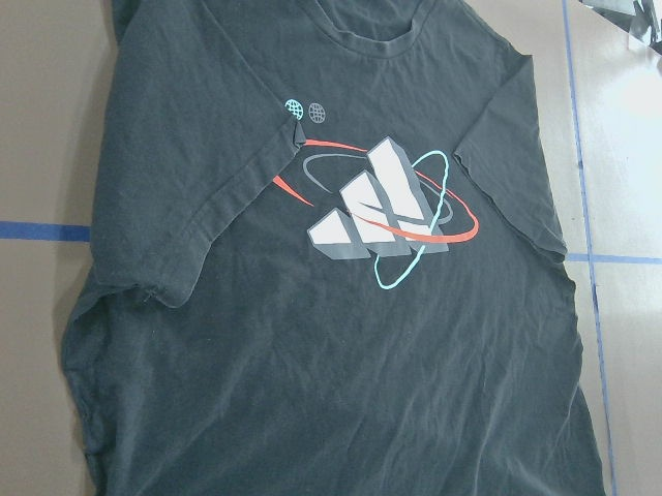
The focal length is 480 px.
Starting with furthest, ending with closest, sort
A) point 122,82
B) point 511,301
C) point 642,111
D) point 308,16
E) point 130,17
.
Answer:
1. point 642,111
2. point 511,301
3. point 308,16
4. point 130,17
5. point 122,82

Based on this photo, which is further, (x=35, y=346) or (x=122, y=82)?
(x=122, y=82)

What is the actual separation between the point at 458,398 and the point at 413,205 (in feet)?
0.640

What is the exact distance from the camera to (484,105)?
556mm

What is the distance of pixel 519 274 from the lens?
0.558m

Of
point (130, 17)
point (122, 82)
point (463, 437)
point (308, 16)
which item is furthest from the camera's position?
point (463, 437)

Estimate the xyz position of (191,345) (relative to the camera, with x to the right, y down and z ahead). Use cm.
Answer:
(-9.5, 6.4, 32.6)

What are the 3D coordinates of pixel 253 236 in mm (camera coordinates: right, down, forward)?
(-59, -11, 365)

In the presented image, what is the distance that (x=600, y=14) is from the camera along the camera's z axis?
79.4 cm

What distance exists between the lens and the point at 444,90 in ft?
1.704

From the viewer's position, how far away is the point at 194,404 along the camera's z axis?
0.321 meters

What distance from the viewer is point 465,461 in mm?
463

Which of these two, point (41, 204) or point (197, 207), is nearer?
point (41, 204)

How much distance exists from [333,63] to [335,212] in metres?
0.136

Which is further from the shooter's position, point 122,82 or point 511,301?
point 511,301

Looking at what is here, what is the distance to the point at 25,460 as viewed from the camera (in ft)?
0.875

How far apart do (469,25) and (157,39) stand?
1.251 ft

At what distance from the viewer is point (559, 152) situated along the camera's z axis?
0.650 m

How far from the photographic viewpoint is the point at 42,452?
0.893ft

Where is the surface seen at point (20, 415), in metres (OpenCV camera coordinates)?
(-0.174, 0.093, 0.268)

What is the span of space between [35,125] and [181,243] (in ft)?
0.362

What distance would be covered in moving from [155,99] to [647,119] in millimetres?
857

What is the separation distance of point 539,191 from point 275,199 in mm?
358
